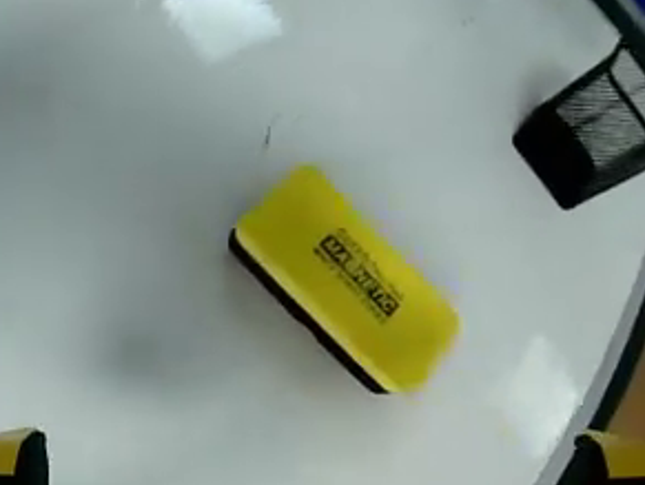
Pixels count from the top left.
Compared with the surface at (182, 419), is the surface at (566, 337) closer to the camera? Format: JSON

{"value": false}

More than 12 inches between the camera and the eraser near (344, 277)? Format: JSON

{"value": false}

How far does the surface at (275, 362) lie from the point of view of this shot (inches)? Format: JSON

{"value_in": 8.1}

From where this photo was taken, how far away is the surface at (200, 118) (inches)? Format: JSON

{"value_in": 9.0}

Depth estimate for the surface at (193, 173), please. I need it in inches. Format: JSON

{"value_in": 8.6}

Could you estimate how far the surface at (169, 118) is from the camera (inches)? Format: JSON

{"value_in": 8.8}

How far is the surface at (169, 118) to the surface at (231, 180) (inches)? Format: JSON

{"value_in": 1.8}

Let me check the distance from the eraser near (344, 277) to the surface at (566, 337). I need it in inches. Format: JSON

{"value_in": 7.0}

